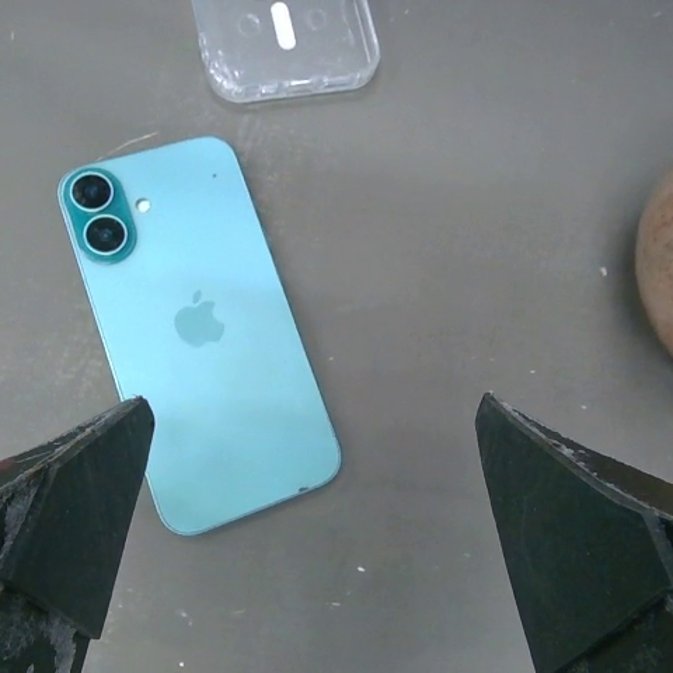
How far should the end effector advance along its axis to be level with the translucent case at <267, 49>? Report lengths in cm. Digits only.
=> 17.0
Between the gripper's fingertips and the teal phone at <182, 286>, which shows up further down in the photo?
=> the gripper's fingertips
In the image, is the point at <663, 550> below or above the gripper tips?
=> below
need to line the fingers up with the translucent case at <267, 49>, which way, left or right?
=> left
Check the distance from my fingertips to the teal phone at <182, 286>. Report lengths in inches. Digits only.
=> 3.6
